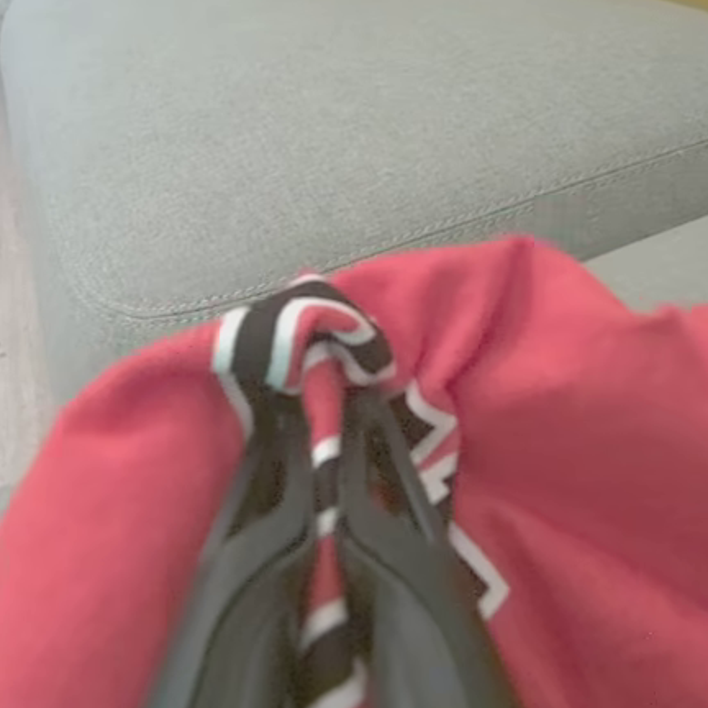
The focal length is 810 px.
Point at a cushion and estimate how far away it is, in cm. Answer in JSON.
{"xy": [305, 97], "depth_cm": 54.2}
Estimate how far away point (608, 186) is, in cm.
45.9
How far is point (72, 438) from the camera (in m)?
0.092
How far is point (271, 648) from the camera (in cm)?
6.9
